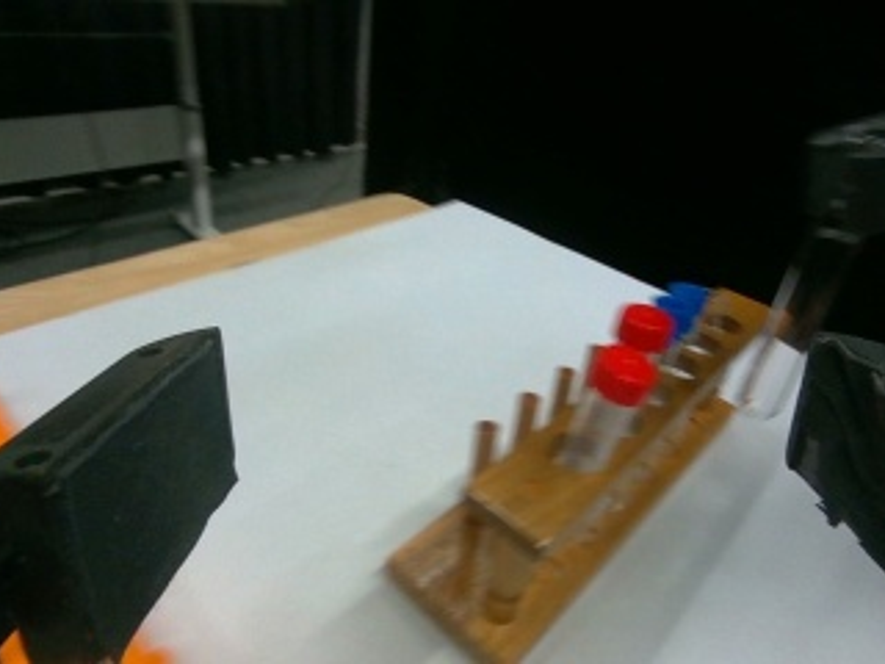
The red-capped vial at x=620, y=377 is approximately 18 millimeters in width.
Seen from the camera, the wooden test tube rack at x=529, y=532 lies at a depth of 194 millimeters.
